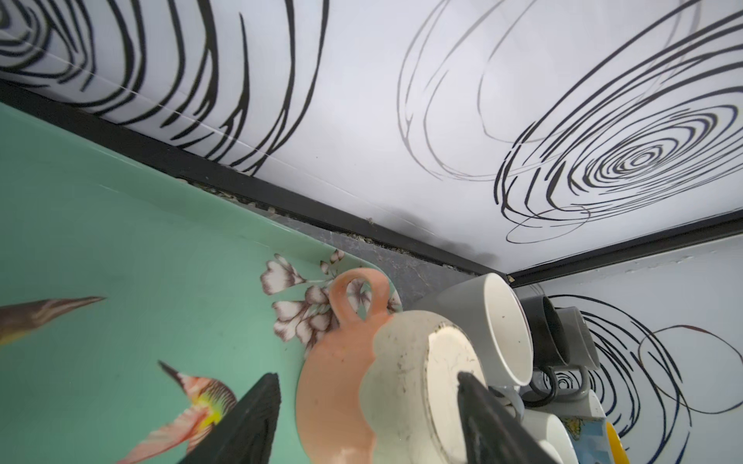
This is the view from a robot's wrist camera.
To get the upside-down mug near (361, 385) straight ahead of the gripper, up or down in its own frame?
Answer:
Down.
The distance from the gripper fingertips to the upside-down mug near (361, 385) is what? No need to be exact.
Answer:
Roughly 4 cm.
